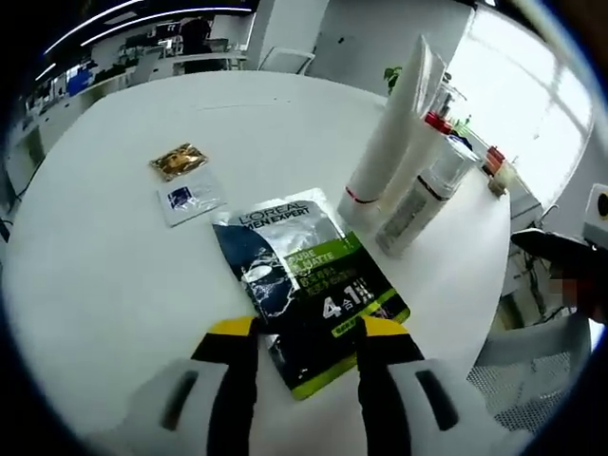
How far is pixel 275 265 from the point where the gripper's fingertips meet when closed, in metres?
0.040

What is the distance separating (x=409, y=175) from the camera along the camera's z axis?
187mm

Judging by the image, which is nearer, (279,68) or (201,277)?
(201,277)

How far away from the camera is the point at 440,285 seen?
0.184m

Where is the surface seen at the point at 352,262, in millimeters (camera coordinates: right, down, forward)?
(38, 30, 168)

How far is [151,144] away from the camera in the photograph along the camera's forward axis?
0.213m

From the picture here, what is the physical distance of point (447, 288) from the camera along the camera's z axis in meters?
0.184

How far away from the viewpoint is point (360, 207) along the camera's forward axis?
0.600 feet

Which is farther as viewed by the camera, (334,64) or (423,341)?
(334,64)

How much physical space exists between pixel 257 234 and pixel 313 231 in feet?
0.164

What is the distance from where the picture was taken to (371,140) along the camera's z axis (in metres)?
0.144

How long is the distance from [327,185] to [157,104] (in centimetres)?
48.0

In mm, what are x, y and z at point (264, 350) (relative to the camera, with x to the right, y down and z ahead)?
(-28, 80, 111)

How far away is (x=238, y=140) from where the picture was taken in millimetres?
260

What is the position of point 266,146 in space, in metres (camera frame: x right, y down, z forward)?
(-0.059, -0.114, 0.264)

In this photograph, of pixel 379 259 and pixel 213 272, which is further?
pixel 379 259

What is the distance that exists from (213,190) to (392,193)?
7.64 inches

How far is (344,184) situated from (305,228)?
0.102 meters

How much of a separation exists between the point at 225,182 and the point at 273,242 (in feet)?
0.305

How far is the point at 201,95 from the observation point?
1.248 feet

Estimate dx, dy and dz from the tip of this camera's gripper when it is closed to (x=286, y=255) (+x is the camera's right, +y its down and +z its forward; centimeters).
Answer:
(-1.5, -2.9, 3.3)

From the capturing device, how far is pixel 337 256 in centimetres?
16.8

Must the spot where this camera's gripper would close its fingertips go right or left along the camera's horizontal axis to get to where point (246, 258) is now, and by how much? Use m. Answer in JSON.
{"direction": "left", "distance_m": 0.044}

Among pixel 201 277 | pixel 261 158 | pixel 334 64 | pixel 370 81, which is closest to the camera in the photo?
pixel 201 277

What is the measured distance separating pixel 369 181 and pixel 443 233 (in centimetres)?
17.7

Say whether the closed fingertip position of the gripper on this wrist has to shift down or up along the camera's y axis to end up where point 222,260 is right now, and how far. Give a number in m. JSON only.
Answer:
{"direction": "up", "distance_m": 0.025}

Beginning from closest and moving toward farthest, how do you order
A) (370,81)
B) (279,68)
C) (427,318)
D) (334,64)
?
(427,318), (279,68), (370,81), (334,64)
